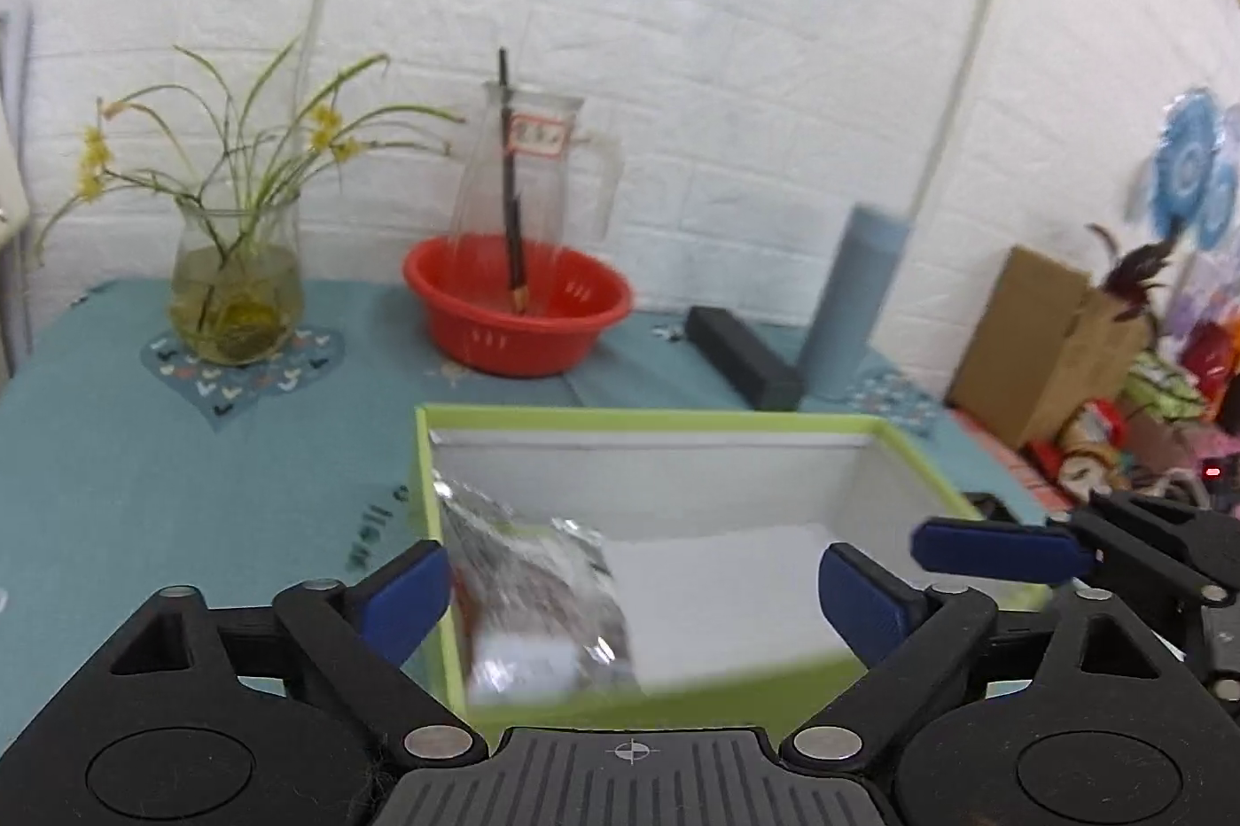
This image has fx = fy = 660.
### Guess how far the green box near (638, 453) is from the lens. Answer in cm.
34.2 centimetres

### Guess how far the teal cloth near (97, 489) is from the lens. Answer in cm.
28.1 centimetres

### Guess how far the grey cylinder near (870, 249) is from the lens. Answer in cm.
54.6 centimetres

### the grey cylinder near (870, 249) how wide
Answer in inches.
2.2 inches

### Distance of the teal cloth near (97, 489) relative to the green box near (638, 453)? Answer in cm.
31.8 centimetres

